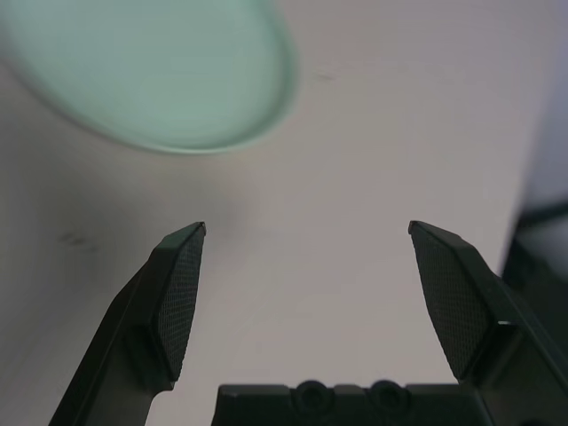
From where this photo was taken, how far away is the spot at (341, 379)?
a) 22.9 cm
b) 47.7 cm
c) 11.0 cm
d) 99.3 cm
a)
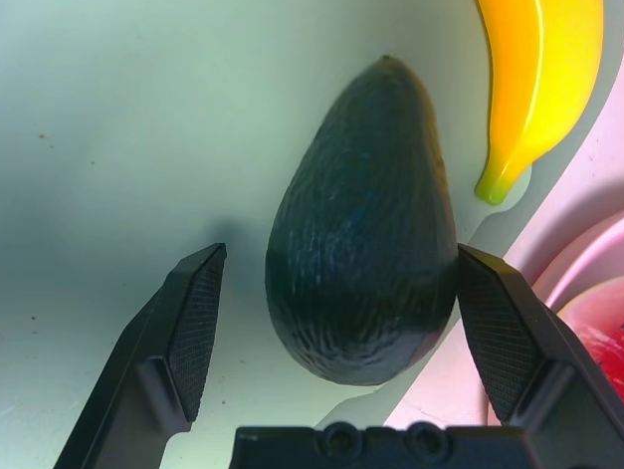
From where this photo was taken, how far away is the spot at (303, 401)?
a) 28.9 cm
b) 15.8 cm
b)
